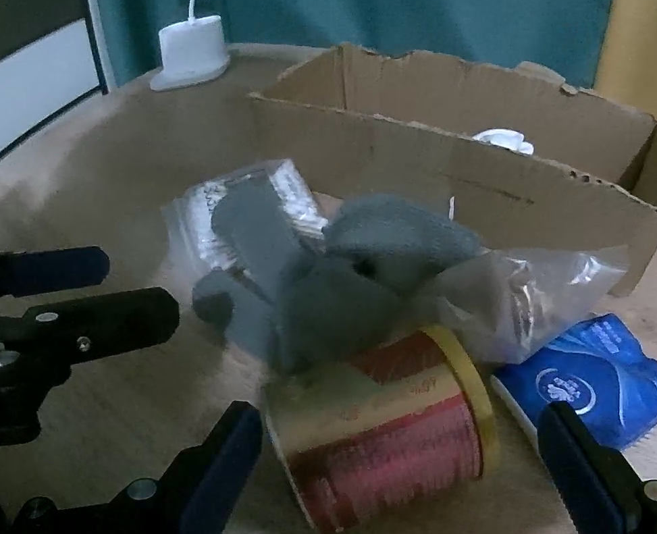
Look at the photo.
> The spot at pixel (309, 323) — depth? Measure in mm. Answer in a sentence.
The distance from the camera to the spot at pixel (309, 323) is 160 mm.
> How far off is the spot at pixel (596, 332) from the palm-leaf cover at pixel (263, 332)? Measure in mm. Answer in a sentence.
I don't see any palm-leaf cover in this image.
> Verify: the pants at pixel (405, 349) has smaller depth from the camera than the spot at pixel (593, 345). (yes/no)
No pants in view, so I can't say.
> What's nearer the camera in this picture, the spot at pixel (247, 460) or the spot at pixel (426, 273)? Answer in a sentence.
Looking at the spot at pixel (247, 460) and the spot at pixel (426, 273), what sits nearer the lens is the spot at pixel (247, 460).
